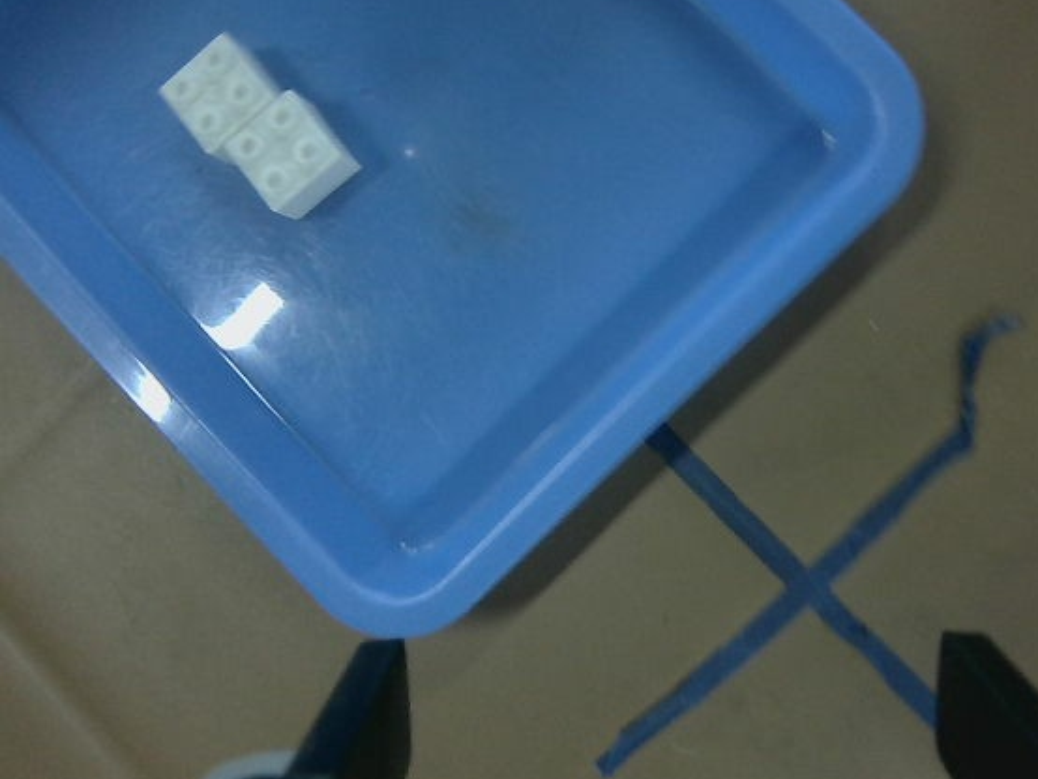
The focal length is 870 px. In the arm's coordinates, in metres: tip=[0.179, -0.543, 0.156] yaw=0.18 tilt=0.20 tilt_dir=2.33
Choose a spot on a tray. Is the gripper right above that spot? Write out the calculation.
Tray: at (613, 117)
Where the gripper would land: (687, 536)
Error right in the image ≈ -0.024 m
Error up in the image ≈ 0.153 m
Image right, in the arm's axes = (cos(yaw), sin(yaw)) = (cos(0.18), sin(0.18)) = (0.984, 0.179)
Image up, in the arm's axes = (-sin(yaw), cos(yaw)) = (-0.179, 0.984)
Move = error right · image right + error up · image up = -0.024 · (0.984, 0.179) + 0.153 · (-0.179, 0.984) = (-0.051, 0.146) m
Goal = tip + move = (0.179, -0.543) + (-0.051, 0.146) = (0.128, -0.397) m
Length of the move = √((-0.051)² + 0.146²) = 0.155 m
Lined up (within 0.02 m)? 0.155 ≥ 0.02, so no
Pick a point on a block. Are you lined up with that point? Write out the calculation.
Block: at (289, 154)
Where the gripper would land: (687, 536)
Error right in the image ≈ -0.140 m
Error up in the image ≈ 0.139 m
Image right, in the arm's axes = (cos(yaw), sin(yaw)) = (cos(0.18), sin(0.18)) = (0.984, 0.179)
Image up, in the arm's axes = (-sin(yaw), cos(yaw)) = (-0.179, 0.984)
Move = error right · image right + error up · image up = -0.140 · (0.984, 0.179) + 0.139 · (-0.179, 0.984) = (-0.163, 0.112) m
Goal = tip + move = (0.179, -0.543) + (-0.163, 0.112) = (0.016, -0.431) m
Length of the move = √((-0.163)² + 0.112²) = 0.198 m
Lined up (within 0.02 m)? 0.198 ≥ 0.02, so no
